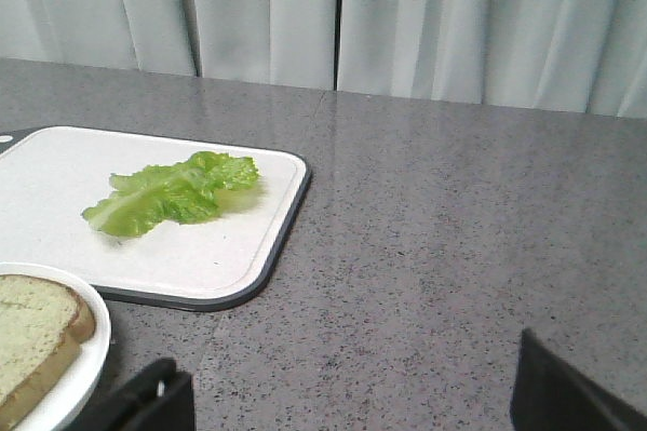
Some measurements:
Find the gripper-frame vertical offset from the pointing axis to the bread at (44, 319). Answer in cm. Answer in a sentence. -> The gripper's vertical error to the bread at (44, 319), expressed in its own frame, is 8.9 centimetres down.
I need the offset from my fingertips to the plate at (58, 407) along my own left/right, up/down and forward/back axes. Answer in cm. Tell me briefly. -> Should be 16.3 centimetres left, 12.1 centimetres down and 15.4 centimetres forward.
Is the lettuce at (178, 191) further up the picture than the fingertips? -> Yes.
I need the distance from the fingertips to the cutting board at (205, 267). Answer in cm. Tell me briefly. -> approx 31.3 centimetres
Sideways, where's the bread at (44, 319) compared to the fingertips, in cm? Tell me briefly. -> Maybe 18.9 centimetres left.
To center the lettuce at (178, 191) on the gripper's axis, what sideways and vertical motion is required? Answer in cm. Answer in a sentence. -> The in-plane displacement from the gripper axis to the lettuce at (178, 191) amounts to 14.7 centimetres left and 4.8 centimetres down.
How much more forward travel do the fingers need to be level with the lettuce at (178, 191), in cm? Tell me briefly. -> Looks like 35.6 centimetres.
